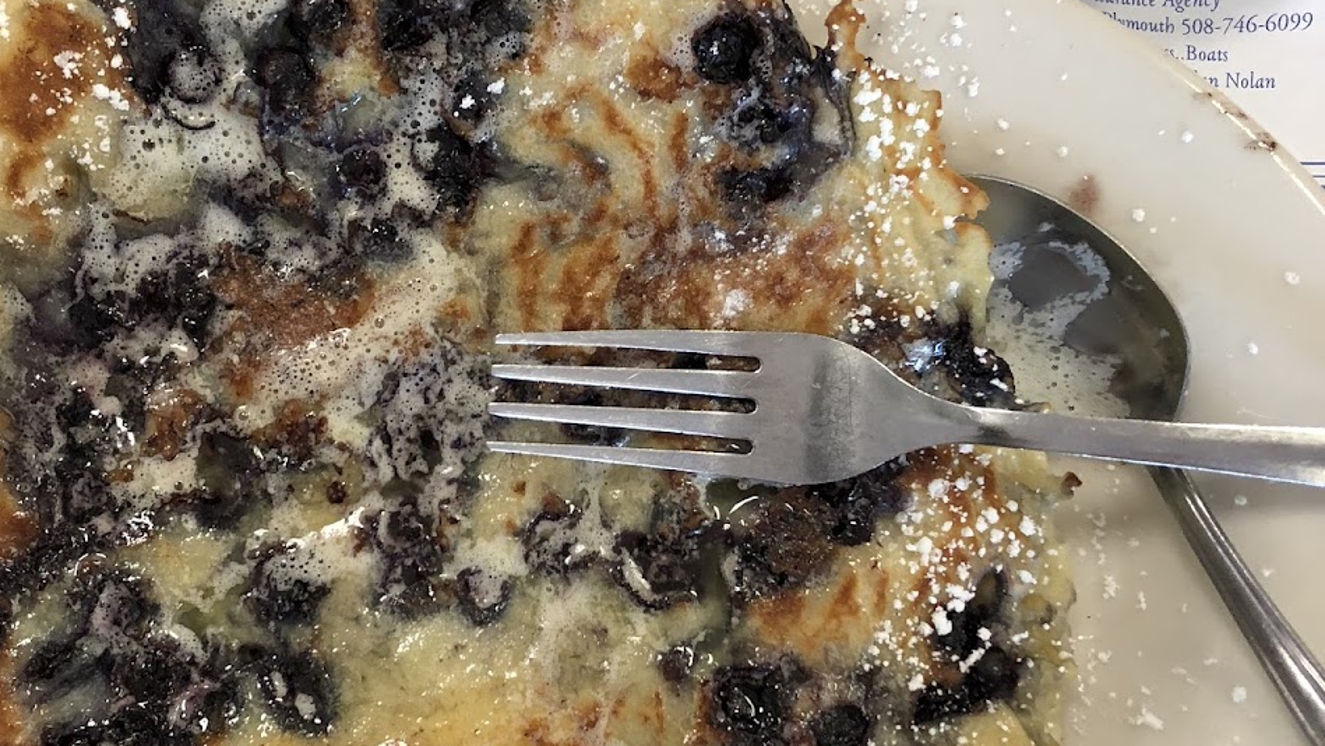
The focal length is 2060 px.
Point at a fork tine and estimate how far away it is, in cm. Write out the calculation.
Location: (624, 457)
Edges: (487, 443), (770, 484)
Size in pixels = √((770 − 487)² + (484 − 443)²) = 286 px
Physical size ≈ 4.7 cm
Distance from the camera = focal length × physical size / size in pixels = 2060 × 4.7 / 286 = 33.9 cm
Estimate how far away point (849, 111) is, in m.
0.345
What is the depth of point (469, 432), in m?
0.346
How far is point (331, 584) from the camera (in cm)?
34.3
